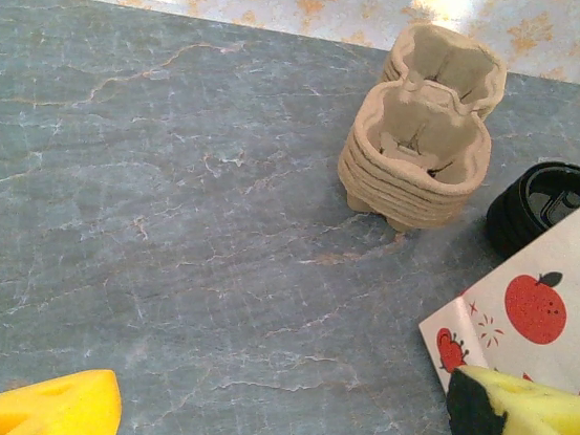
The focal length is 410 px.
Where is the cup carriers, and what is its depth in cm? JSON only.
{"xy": [419, 142], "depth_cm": 36.2}
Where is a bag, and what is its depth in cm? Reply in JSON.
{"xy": [548, 299], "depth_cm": 20.4}
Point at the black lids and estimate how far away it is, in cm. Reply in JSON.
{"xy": [537, 199], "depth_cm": 35.2}
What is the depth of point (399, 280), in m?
0.35
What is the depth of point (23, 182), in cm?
34.1
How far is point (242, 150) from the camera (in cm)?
39.6
